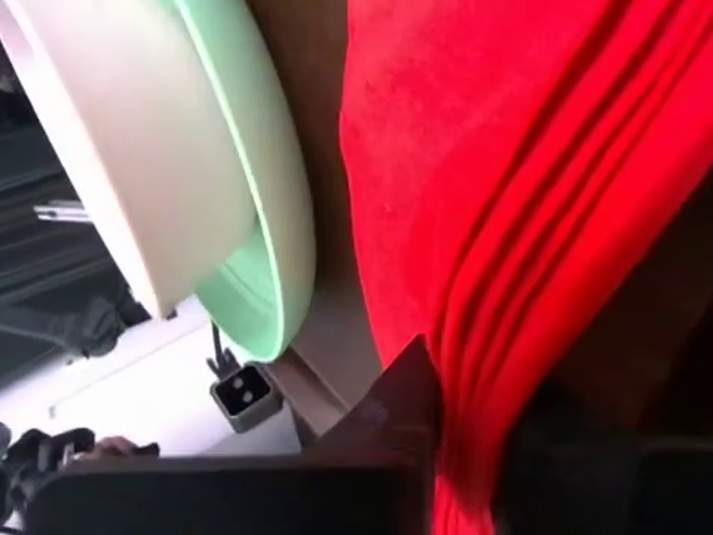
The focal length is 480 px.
- how far away is pixel (354, 40) from the camera in this shot
Measure in metres. Roughly is fine. Leave out the unit.
= 0.12
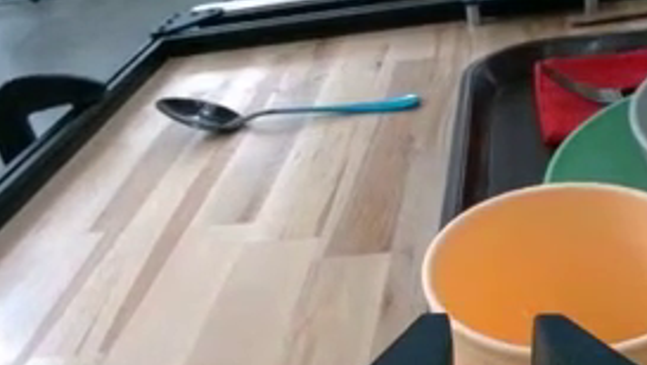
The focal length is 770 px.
- how far away is pixel (430, 207) from the camera in this shot
Measure in metres. Roughly is fine. Leave out the unit.
= 0.44
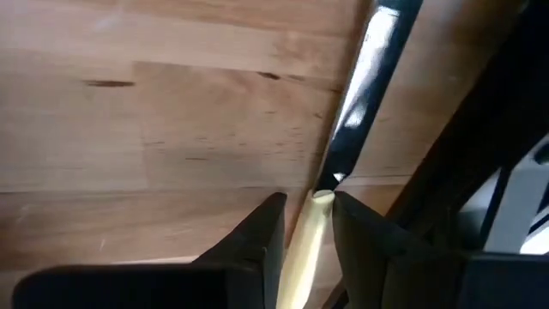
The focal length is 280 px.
- how far away is pixel (101, 166) from the camera in this shot
Measure in metres. Roughly is fine. Leave out the unit.
= 0.08
